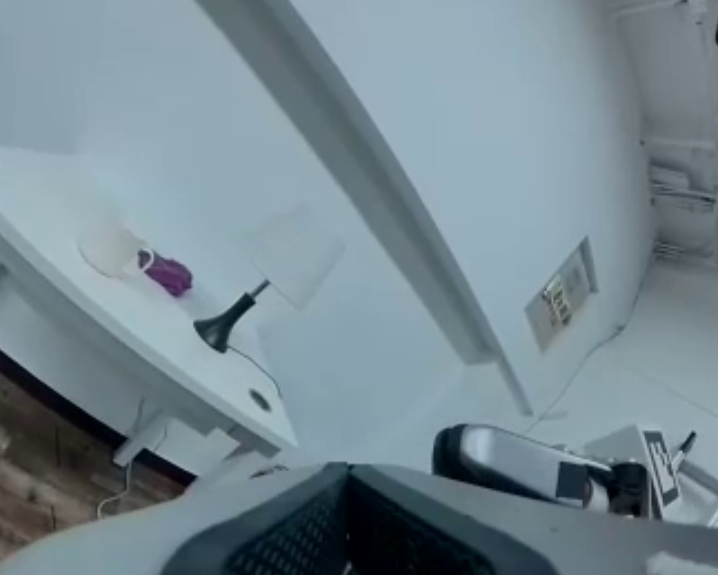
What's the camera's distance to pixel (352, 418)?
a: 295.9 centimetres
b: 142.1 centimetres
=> b
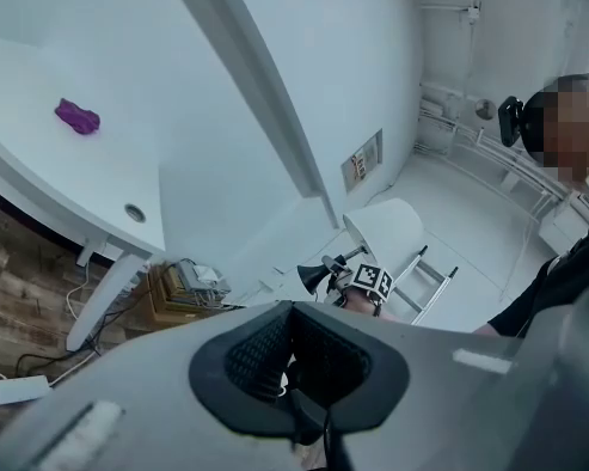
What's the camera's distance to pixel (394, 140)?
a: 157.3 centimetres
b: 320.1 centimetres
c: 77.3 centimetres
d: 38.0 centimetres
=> a
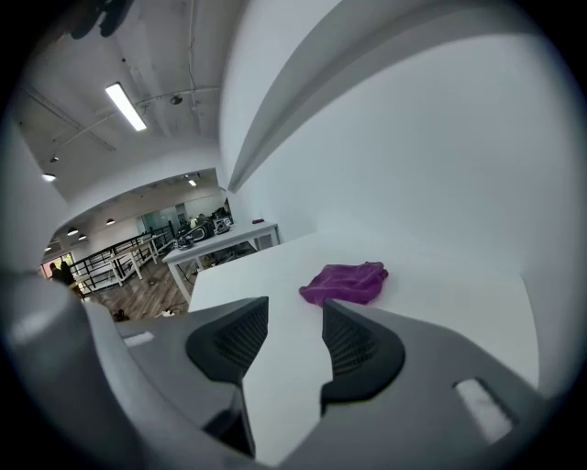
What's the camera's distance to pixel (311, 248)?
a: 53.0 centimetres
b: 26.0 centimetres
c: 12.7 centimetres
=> a
